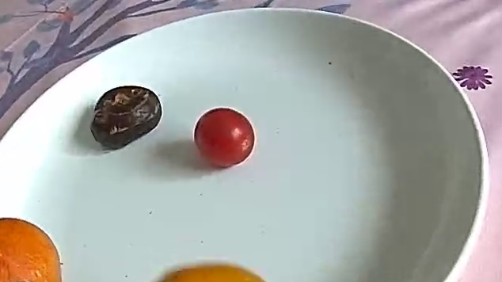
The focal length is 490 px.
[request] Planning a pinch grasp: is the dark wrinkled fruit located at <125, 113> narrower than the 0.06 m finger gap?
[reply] Yes.
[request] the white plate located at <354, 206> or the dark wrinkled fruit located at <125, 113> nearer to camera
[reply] The white plate.
